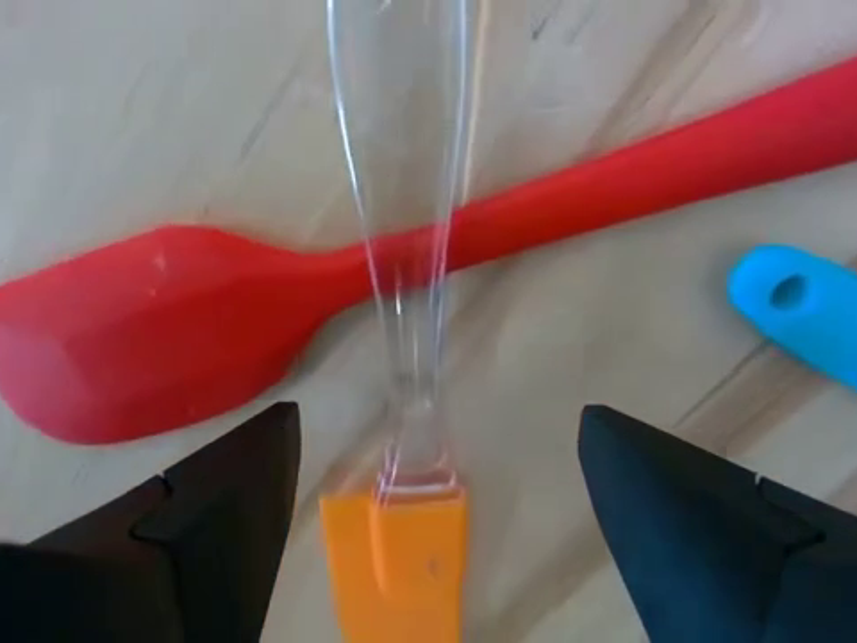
The smooth teal handle at pixel (850, 329): lateral and vertical shift needed to align the TCP, in millimeters? Roughly is fine. Return JSON. Use signs: + is right and up.
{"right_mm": 75, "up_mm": 19}
Is the separation between the red spatula at pixel (140, 338) and the tool tip below 40 millimetres? Return JSON.
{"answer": false}
